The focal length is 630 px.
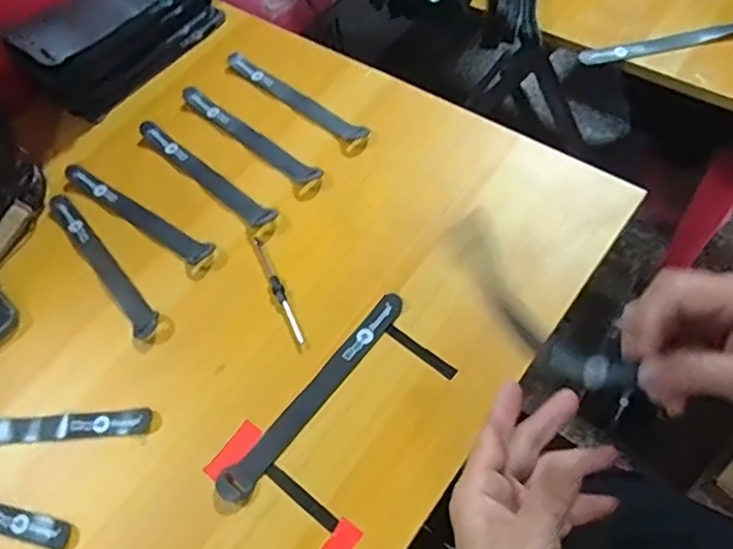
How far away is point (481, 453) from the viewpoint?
0.36 metres

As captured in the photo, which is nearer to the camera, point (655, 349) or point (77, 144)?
point (655, 349)

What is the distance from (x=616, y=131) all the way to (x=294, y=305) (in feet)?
3.30

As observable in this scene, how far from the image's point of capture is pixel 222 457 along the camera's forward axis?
0.47 m

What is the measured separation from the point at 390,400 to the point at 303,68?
37.6 cm

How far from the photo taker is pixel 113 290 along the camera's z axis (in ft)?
1.82

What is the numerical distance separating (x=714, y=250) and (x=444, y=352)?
2.857 ft

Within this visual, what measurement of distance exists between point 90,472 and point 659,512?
0.44 m

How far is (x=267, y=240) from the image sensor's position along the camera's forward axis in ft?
1.84

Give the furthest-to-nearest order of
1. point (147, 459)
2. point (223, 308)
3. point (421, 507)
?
1. point (223, 308)
2. point (147, 459)
3. point (421, 507)

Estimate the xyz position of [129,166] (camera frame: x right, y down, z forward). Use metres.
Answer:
(-0.238, -0.108, 0.628)

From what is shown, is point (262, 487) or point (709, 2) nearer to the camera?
point (262, 487)

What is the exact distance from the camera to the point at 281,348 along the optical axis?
0.51 metres

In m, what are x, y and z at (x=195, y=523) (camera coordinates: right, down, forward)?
(-0.122, 0.178, 0.448)

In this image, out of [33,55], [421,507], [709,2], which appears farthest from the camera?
[709,2]

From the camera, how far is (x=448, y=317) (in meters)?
0.50

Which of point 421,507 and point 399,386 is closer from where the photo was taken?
point 421,507

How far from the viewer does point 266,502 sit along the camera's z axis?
449 millimetres

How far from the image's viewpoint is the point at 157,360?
0.52 m

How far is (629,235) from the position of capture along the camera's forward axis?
1.15m

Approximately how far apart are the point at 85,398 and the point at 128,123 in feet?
0.98

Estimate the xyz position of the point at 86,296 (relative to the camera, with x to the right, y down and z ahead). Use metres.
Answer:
(-0.249, 0.020, 0.556)

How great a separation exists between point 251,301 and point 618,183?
13.19 inches
